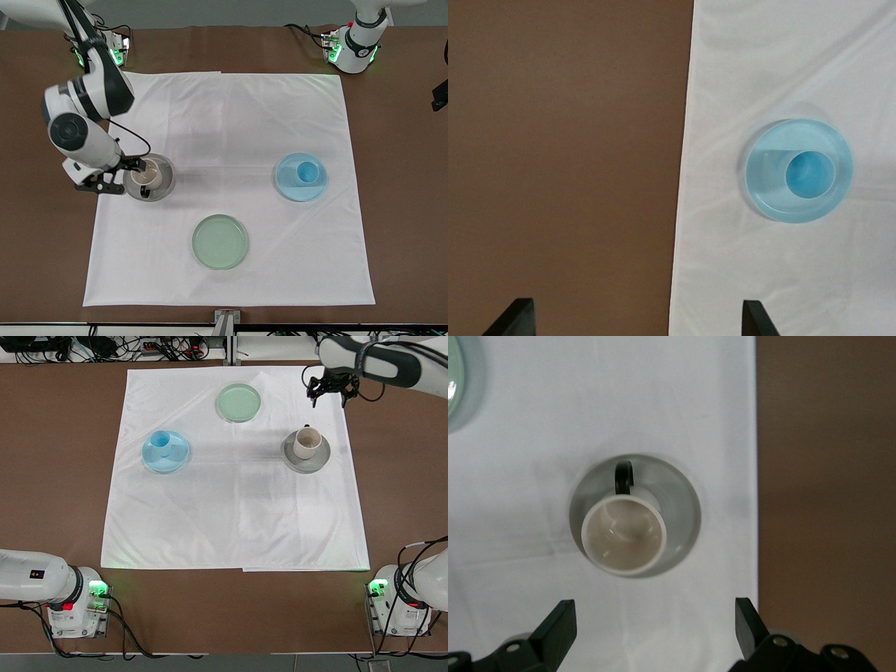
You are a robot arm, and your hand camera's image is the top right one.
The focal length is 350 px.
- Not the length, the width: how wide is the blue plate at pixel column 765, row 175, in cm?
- 18.9 centimetres.
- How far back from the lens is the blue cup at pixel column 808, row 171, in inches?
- 24.0 inches.
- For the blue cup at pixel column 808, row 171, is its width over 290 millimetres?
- No.
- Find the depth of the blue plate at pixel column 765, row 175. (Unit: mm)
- 623 millimetres.
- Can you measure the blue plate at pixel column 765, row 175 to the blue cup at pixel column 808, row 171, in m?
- 0.074 metres.
